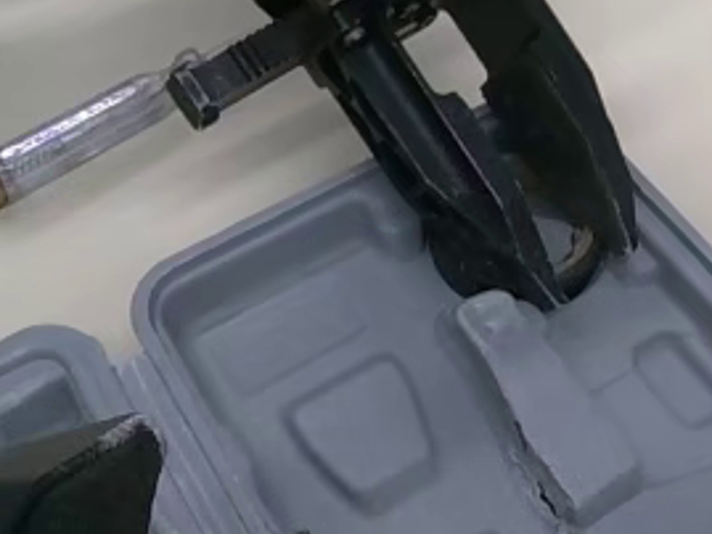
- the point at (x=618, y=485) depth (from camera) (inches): 8
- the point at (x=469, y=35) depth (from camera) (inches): 9
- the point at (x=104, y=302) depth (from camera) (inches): 10
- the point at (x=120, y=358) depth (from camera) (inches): 10
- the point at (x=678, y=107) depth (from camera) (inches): 11
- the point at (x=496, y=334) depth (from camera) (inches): 9
